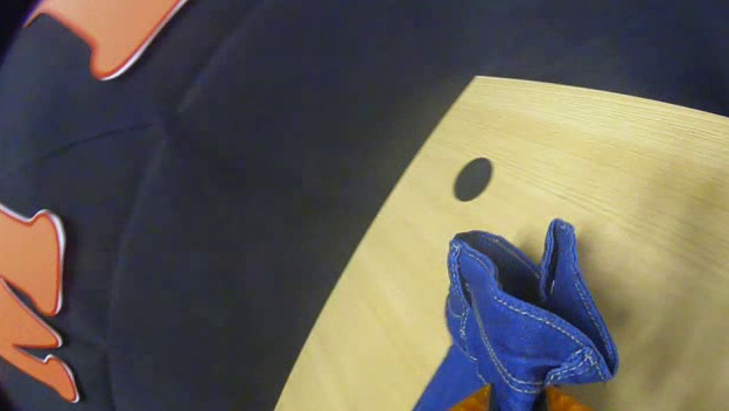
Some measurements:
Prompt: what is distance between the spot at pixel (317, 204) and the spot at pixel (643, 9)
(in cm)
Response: roughly 56.1 cm

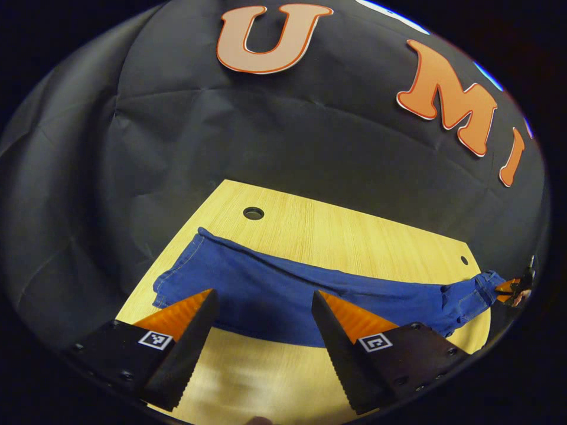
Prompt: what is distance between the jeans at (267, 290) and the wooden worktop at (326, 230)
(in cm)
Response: roughly 22.8 cm

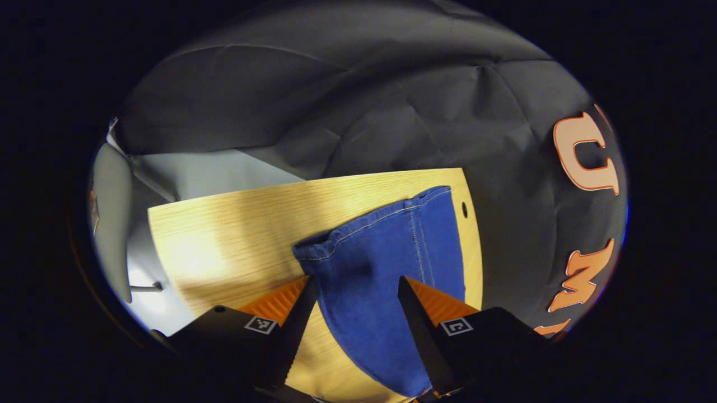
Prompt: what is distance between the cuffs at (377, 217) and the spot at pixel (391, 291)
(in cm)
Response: roughly 11.2 cm

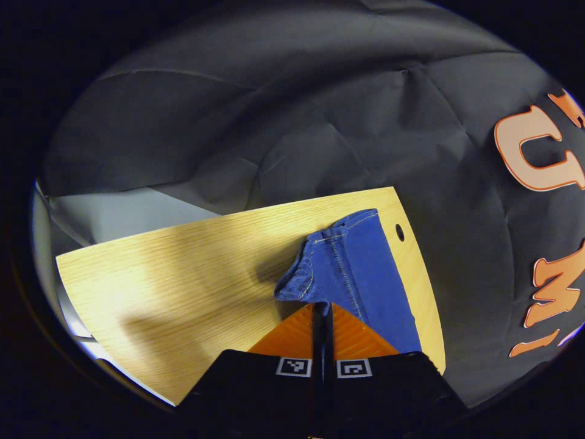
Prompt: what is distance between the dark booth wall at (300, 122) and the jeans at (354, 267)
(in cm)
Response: roughly 57.3 cm

